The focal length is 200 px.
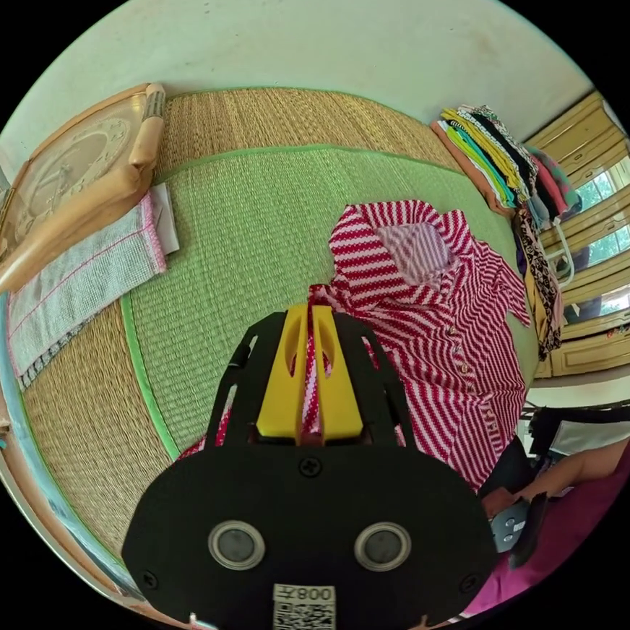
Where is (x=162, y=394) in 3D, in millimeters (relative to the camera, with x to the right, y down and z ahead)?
(-169, 89, 175)

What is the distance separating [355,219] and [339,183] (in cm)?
9.4

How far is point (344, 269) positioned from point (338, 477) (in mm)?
247

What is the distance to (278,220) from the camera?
10.18 inches

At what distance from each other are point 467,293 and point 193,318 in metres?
0.48

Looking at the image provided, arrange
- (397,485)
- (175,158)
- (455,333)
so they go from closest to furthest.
1. (397,485)
2. (175,158)
3. (455,333)

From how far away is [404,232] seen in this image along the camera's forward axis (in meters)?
0.32

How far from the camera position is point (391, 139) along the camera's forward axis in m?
0.41

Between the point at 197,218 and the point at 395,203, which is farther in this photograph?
the point at 395,203

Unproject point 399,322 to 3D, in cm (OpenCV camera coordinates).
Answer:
(11.6, 1.0, 26.6)

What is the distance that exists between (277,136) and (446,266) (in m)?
0.41

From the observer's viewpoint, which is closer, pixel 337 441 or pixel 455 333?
pixel 337 441

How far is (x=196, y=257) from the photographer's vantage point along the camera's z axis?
0.705 ft

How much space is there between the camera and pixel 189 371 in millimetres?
191

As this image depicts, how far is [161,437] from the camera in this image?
0.537 ft

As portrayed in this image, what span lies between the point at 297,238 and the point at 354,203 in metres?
0.13

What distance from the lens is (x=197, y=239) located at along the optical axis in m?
0.22

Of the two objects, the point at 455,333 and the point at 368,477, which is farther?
the point at 455,333

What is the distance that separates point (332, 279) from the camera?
26.5 centimetres

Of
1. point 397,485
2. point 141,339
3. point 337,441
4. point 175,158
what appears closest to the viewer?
point 397,485

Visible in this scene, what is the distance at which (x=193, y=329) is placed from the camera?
0.20 m

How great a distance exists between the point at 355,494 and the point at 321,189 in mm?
358

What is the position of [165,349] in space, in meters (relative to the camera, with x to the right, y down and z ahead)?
(-0.167, 0.038, 0.186)
